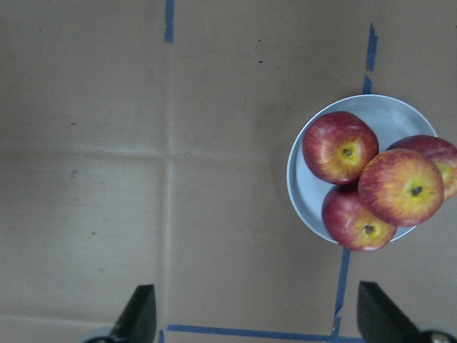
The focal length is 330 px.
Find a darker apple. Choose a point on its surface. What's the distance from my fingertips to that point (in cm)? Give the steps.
Where the fingertips would meet: at (254, 292), depth: about 16.0 cm
Darker apple: at (350, 221), depth: about 35.3 cm
Ahead = object depth - fingertip depth = 35.3 - 16.0 = 19.3 cm
Right of the fingertips: about 11.7 cm
Down from the fingertips: about -0.5 cm
Total distance = sqrt(ahead^2 + right^2 + down^2) = sqrt(19.3^2 + 11.7^2 + (-0.5)^2) = 22.6 cm
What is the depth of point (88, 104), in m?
0.399
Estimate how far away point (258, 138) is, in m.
0.404
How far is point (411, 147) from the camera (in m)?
0.343
